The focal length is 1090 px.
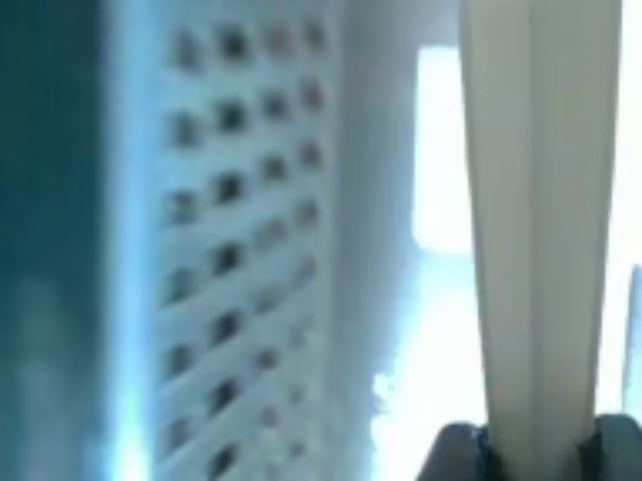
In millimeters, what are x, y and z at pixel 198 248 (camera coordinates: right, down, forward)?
(-20, 1, 198)

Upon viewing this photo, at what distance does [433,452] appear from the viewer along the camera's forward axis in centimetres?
8.8

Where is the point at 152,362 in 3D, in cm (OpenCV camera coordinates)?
(-2.6, 1.9, 18.7)

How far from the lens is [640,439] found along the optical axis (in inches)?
3.39

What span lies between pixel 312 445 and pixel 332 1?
4.06 inches

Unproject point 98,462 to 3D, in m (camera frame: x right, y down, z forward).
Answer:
(-0.053, 0.055, 0.294)

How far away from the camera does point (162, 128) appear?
0.181 metres

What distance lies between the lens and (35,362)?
0.957 feet

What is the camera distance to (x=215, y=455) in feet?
0.710

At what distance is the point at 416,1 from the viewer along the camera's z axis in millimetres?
241

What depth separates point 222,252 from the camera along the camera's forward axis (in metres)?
0.208

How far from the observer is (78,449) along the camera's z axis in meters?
0.295

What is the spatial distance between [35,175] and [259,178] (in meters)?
0.082

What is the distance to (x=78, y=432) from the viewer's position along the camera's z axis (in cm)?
29.3
